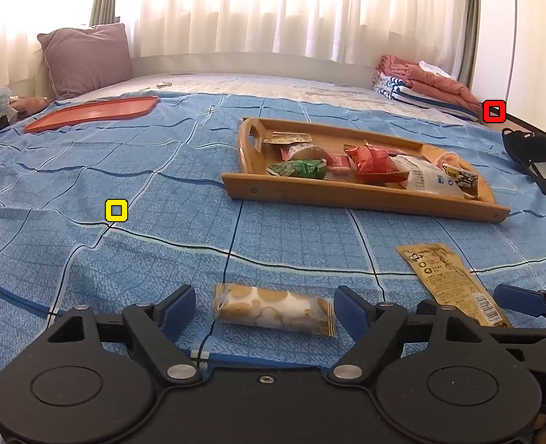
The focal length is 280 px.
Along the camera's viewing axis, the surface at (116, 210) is 23.4 centimetres out.
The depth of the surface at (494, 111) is 109.8 centimetres.
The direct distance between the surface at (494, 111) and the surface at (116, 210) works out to 170.6 centimetres.
